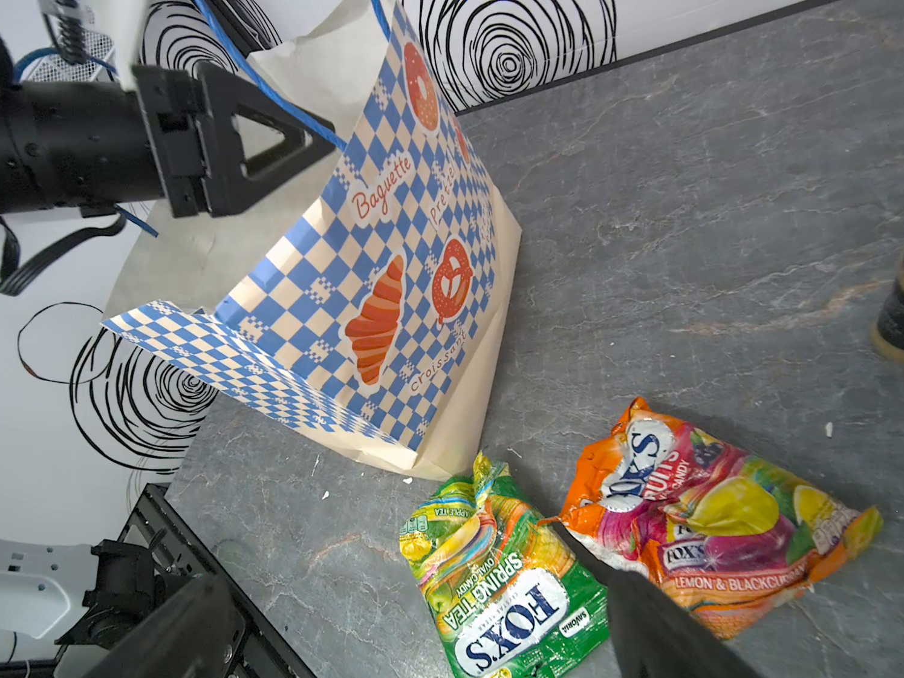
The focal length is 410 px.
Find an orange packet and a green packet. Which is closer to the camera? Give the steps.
Orange packet: pixel (715, 521), depth ≈ 22.3 cm
Green packet: pixel (503, 585), depth ≈ 29.3 cm
Comparison: 22.3 < 29.3
Answer: orange packet
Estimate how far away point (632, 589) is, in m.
0.084
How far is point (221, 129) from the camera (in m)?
0.207
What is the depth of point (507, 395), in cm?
39.0
